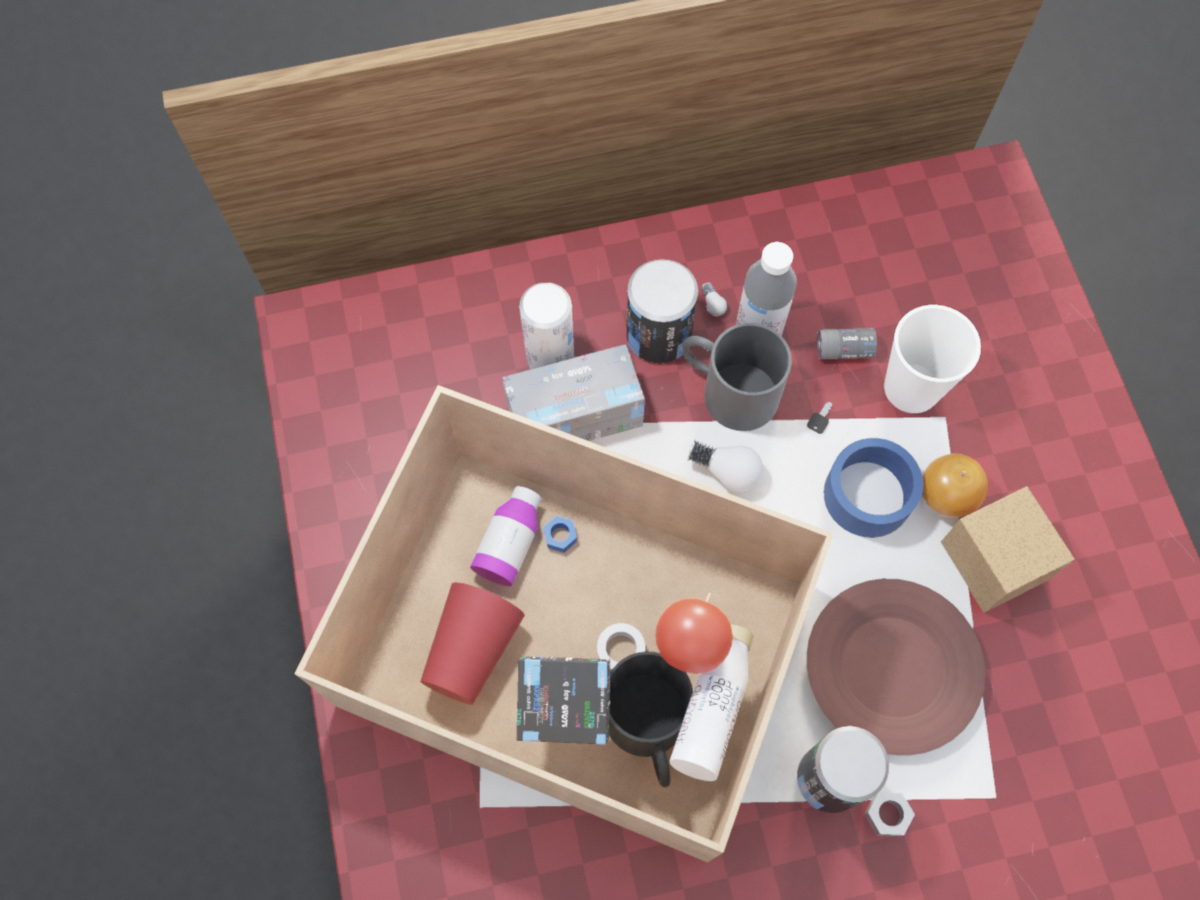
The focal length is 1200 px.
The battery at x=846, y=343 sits 1.33m from the camera.
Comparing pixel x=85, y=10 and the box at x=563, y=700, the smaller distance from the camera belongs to the box at x=563, y=700.
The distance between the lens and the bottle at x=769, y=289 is 1.24m.
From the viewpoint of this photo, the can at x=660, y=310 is 1.26m away.
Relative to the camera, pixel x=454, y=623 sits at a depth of 1.17m.
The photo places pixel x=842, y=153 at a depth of 1.55m.
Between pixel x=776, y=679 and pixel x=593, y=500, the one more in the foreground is pixel x=776, y=679.
